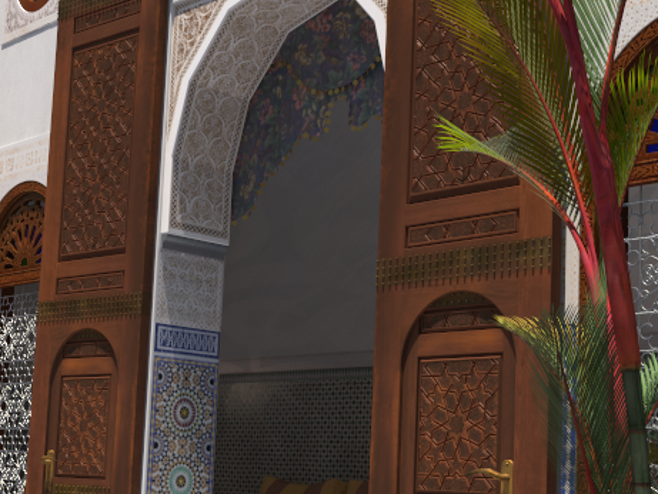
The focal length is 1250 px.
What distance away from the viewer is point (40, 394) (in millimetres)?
4409

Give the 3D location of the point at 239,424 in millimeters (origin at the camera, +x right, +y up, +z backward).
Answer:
(-532, -1054, -7355)

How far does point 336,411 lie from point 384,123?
11.7ft

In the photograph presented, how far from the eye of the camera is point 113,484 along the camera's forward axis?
4.07 m

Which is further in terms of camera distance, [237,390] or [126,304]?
[237,390]

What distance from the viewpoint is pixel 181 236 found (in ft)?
13.9

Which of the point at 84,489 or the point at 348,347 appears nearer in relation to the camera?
the point at 84,489

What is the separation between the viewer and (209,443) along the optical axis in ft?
13.9

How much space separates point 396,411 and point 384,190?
1.97 ft

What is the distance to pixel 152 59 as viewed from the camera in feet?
14.1

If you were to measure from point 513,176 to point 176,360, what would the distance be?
5.20 feet

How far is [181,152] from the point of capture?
4.25m

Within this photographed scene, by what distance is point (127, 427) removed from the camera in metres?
4.07

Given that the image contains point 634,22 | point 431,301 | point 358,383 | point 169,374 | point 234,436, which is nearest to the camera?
point 634,22

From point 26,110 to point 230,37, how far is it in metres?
1.21

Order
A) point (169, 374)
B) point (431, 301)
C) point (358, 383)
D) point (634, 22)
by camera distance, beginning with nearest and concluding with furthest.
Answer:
point (634, 22)
point (431, 301)
point (169, 374)
point (358, 383)

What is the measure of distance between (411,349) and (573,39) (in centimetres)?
145

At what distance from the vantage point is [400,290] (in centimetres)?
327

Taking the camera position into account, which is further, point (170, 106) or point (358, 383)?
point (358, 383)

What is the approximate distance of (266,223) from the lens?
7462 millimetres

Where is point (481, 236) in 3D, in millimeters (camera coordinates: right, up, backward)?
(379, 25, -3106)

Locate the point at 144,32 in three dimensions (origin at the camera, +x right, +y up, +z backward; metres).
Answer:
(-0.63, 0.73, -4.34)

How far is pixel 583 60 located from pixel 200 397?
8.55 feet
